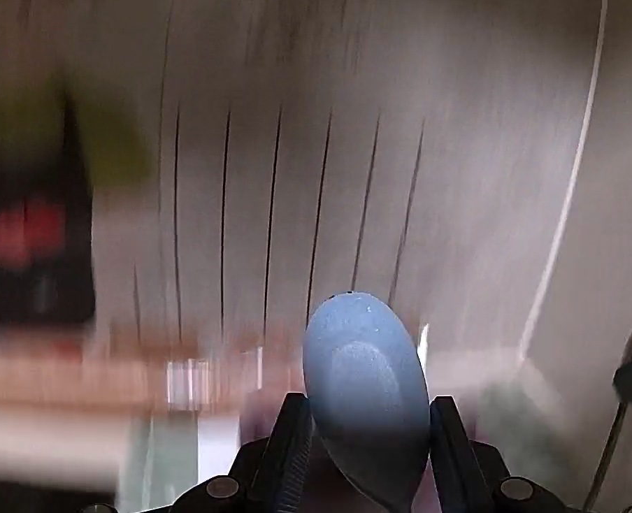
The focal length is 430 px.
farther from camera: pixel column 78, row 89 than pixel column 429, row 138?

no

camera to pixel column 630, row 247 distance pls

about 31.0 centimetres

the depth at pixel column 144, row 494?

about 33.1 centimetres

